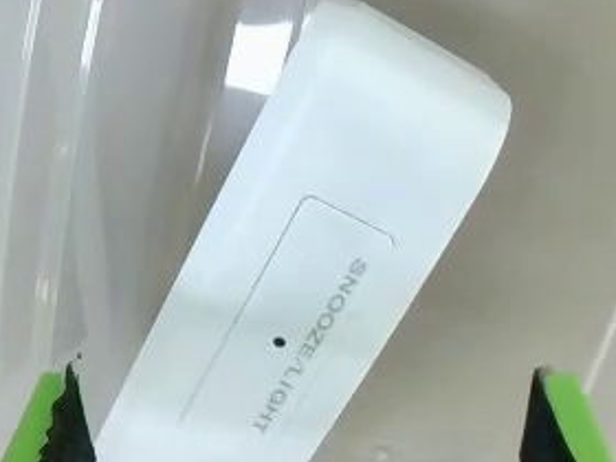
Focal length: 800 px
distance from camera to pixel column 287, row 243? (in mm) 161
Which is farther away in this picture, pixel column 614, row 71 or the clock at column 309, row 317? pixel column 614, row 71
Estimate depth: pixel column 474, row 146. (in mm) 154
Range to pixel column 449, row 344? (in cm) 24.7
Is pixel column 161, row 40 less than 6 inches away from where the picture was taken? No
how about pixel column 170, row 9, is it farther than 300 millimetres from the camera No
